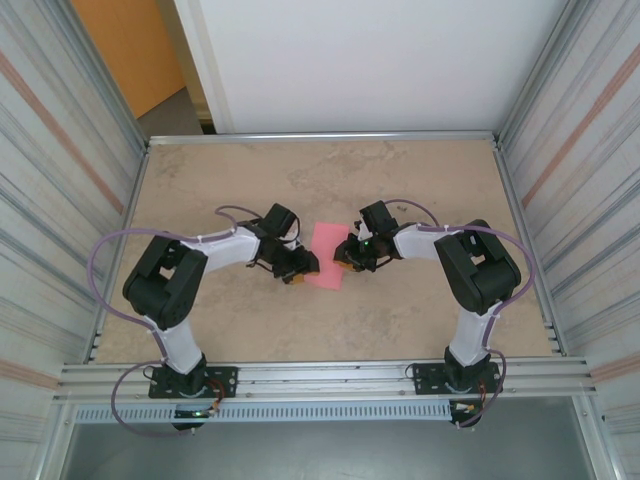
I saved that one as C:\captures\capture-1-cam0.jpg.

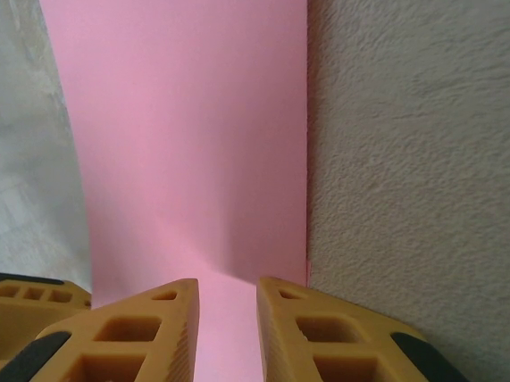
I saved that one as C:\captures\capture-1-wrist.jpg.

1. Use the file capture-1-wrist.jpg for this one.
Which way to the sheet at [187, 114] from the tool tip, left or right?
left
